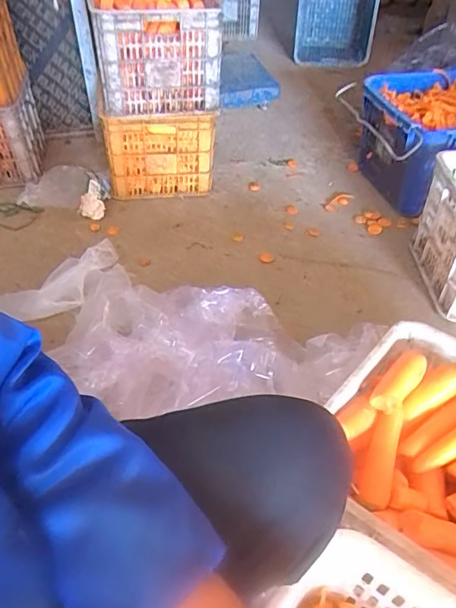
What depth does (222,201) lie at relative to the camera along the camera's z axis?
1.634 metres

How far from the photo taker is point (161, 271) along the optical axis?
1365 mm

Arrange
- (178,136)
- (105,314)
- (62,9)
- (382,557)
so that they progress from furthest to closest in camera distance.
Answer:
(62,9) → (178,136) → (105,314) → (382,557)

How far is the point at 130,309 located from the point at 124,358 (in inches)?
8.29

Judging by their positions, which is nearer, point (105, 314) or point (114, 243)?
point (105, 314)

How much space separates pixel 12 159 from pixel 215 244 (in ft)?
2.621

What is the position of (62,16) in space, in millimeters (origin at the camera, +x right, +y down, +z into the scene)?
(-634, -1095, 1902)

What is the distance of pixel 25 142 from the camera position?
1.700 metres

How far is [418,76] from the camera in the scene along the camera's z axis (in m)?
1.544

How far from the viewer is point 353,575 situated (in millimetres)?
540

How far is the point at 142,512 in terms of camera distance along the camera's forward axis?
314 mm

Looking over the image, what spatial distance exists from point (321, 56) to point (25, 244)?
186.2 centimetres

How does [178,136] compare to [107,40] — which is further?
[178,136]

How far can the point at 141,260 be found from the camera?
4.566ft

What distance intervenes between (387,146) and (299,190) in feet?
1.007

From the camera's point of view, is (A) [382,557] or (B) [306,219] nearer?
(A) [382,557]

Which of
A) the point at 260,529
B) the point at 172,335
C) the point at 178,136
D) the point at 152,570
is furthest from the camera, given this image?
the point at 178,136

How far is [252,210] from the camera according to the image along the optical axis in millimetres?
1592

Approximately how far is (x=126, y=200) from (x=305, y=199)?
59.7 centimetres

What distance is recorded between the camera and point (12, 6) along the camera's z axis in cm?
191.7

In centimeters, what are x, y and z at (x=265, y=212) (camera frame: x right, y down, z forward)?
(11.9, -29.4, 159.9)

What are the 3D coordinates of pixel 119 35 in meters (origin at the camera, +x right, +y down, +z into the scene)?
(-0.306, -0.756, 1.409)

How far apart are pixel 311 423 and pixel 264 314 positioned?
53.8cm
